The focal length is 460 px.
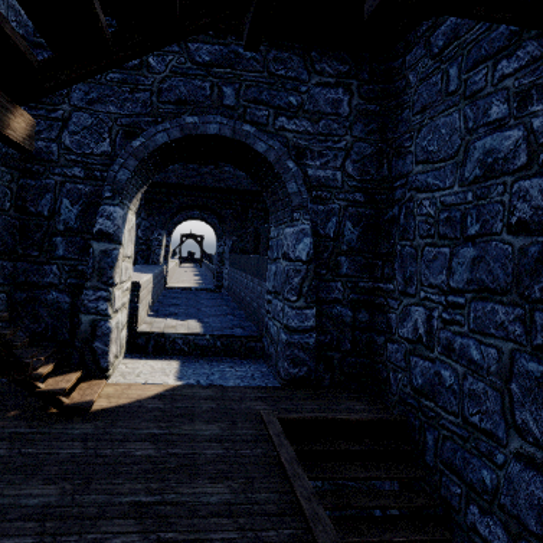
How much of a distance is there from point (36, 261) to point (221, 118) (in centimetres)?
371

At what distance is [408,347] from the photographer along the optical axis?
6929 millimetres

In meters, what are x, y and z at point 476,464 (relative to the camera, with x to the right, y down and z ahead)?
(2.25, 2.11, 5.28)

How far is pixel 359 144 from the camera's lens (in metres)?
7.97

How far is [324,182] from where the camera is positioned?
790 cm

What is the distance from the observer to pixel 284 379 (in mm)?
7806

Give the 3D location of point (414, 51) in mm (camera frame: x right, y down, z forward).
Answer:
(2246, -3503, 7174)

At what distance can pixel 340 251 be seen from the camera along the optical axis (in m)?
8.00

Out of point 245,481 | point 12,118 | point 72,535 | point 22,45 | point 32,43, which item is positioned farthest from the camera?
point 32,43

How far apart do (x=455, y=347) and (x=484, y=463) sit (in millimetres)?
1283

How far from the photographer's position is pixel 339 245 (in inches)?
315

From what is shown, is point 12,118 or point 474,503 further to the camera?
point 474,503

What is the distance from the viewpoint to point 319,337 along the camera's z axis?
26.3 ft

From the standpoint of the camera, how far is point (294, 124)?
7753 mm

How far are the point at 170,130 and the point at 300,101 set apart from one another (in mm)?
2257

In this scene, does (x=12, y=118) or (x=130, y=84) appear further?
(x=130, y=84)

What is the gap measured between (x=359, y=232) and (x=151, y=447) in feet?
15.8

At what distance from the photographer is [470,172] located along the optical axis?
559 cm

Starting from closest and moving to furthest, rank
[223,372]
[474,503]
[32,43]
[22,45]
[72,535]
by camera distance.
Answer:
[22,45] → [72,535] → [474,503] → [32,43] → [223,372]

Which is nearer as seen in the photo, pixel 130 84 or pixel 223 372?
pixel 130 84

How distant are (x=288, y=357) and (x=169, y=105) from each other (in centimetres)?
458

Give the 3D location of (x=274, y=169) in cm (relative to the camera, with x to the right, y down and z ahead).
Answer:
(4, -175, 770)

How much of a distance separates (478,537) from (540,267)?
302 cm
